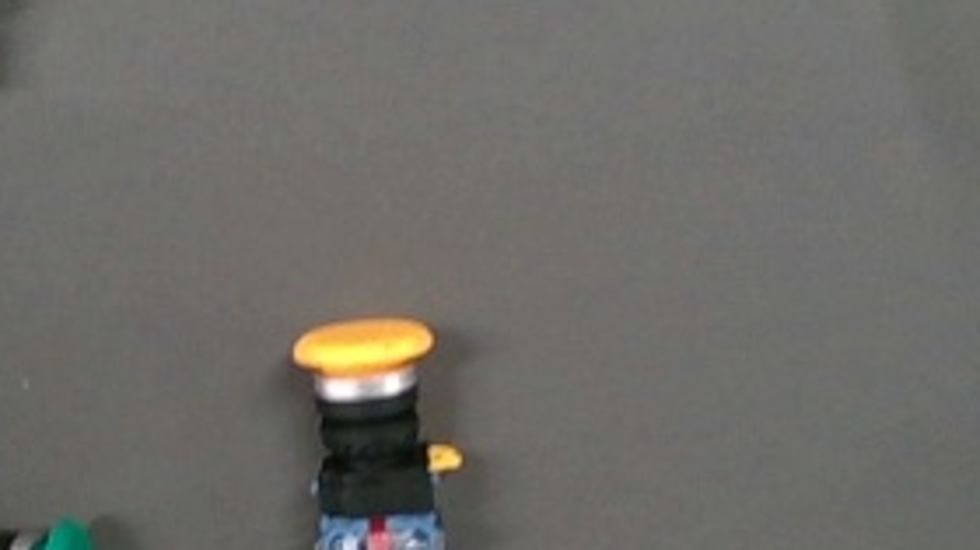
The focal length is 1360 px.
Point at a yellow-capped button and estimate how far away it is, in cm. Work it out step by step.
Pixel: (379, 341)
Edge pixels: (295, 348), (432, 348)
Size in pixels = 432 - 295 = 137 px
Real size ≈ 3.7 cm
Depth = focal length × real size / size in pixels = 1360 × 3.7 / 137 = 36.7 cm
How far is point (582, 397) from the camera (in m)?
0.40
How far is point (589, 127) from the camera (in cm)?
38.4
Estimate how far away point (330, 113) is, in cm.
38.5
